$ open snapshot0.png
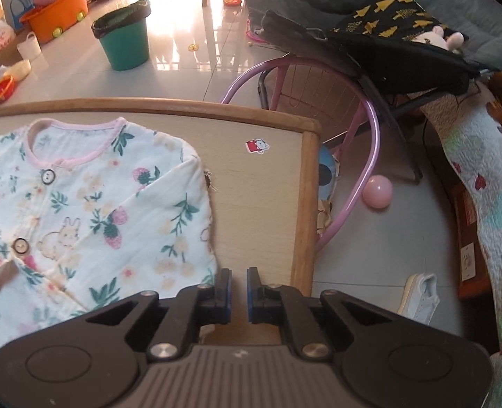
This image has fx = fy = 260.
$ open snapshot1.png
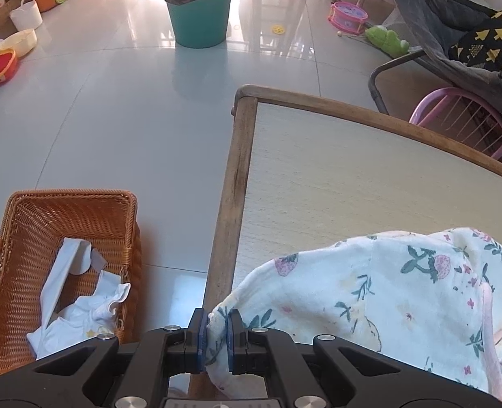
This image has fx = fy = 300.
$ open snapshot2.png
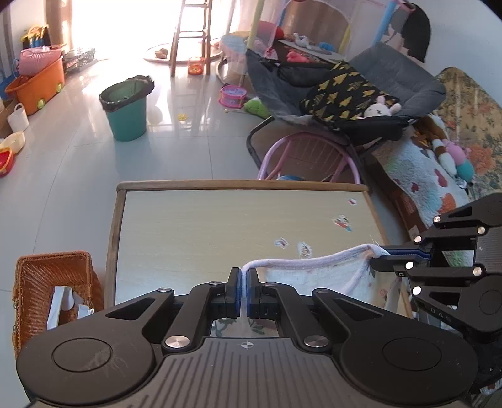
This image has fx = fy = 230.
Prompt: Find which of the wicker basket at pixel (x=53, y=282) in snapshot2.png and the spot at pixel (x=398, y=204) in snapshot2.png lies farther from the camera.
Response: spot at pixel (x=398, y=204) in snapshot2.png

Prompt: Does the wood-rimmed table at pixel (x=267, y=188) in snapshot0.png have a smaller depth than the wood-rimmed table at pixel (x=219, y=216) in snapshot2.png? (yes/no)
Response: yes

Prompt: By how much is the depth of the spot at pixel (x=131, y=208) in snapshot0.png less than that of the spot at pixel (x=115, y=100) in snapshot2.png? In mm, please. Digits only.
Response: 772

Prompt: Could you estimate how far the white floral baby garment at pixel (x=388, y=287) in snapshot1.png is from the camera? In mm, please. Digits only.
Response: 157

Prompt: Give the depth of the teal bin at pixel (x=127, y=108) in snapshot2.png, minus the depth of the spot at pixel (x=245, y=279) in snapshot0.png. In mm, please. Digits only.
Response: 712

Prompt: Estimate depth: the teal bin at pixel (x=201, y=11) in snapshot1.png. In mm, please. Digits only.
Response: 824

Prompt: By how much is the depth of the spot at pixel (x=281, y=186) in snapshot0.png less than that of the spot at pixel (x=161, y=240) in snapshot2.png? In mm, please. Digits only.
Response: 118

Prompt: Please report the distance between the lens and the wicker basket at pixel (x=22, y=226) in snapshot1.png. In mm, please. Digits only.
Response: 497

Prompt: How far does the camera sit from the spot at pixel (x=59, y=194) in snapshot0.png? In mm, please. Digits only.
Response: 187

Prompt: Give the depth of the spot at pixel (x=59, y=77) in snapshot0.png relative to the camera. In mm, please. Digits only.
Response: 955

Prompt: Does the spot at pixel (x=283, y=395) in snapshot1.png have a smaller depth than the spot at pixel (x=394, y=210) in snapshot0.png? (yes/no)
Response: yes

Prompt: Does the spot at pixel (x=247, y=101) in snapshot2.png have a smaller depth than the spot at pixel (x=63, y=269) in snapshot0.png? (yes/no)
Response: no

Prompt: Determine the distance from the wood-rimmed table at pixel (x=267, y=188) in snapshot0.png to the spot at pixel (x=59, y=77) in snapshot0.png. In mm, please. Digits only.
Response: 1413

